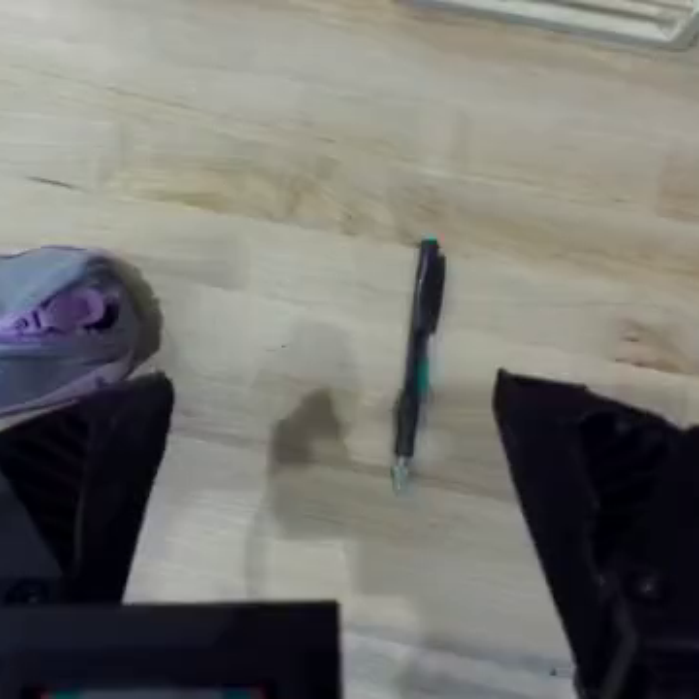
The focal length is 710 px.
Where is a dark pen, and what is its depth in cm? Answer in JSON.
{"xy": [430, 268], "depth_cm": 41.8}
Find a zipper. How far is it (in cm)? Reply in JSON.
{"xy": [76, 313], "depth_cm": 34.7}
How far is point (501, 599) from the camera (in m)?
0.400
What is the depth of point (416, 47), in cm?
44.3
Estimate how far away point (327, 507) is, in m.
0.410
